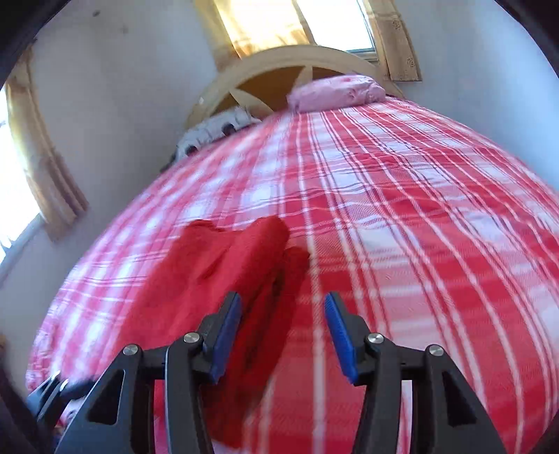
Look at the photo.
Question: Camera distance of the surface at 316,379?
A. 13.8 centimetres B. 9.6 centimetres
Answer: A

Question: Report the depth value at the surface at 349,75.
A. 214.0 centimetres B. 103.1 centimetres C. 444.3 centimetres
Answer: B

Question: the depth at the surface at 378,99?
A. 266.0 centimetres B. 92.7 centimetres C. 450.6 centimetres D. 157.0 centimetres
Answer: B

